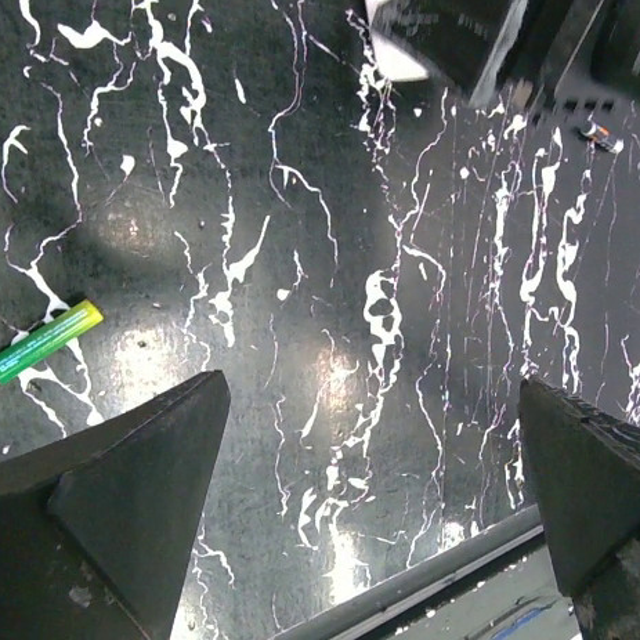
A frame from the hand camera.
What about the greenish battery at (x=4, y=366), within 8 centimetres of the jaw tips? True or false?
false
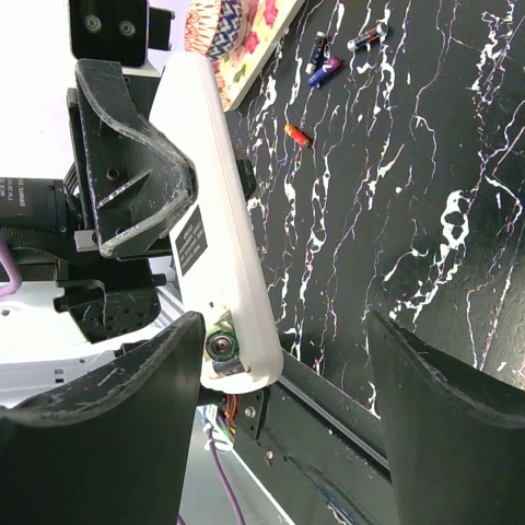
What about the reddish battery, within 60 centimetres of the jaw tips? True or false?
true
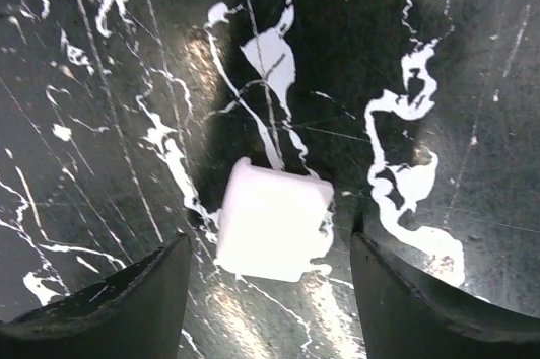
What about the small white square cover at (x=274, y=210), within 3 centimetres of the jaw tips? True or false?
true
